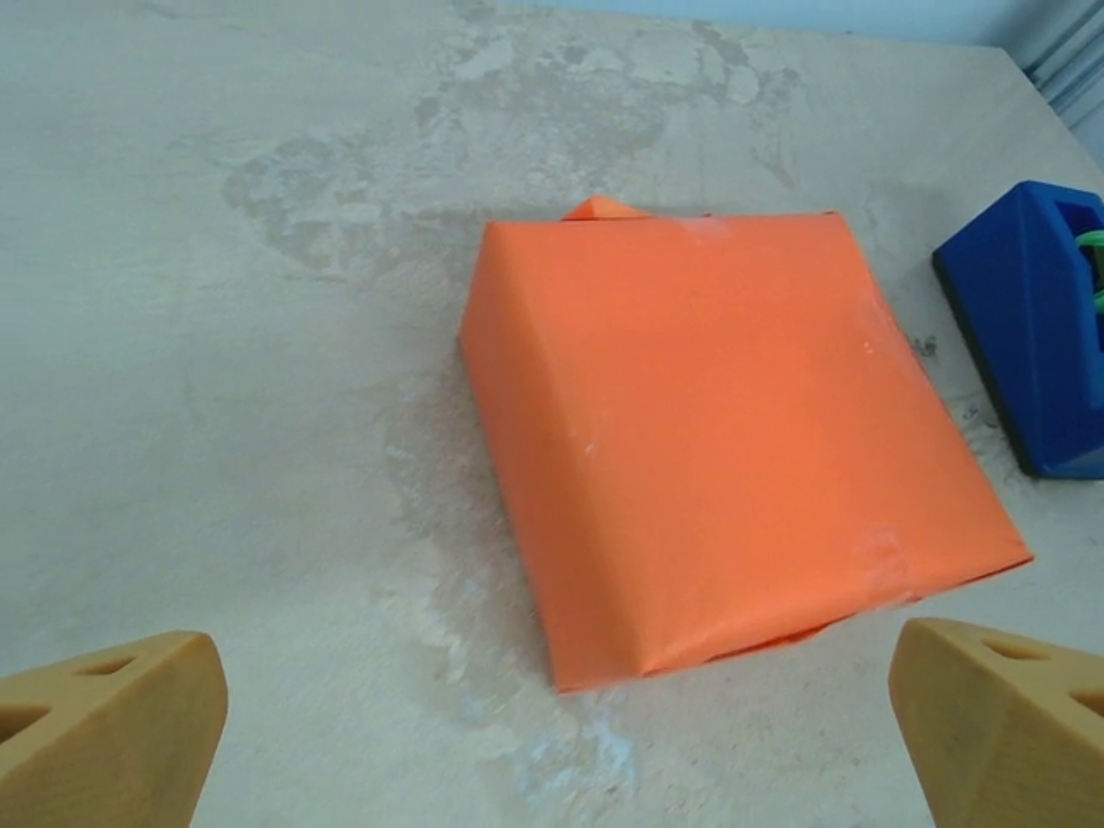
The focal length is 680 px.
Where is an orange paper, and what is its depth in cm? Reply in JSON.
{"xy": [737, 470], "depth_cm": 20.3}
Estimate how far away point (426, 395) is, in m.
0.269
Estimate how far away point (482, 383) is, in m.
0.253
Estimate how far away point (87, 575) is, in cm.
20.6
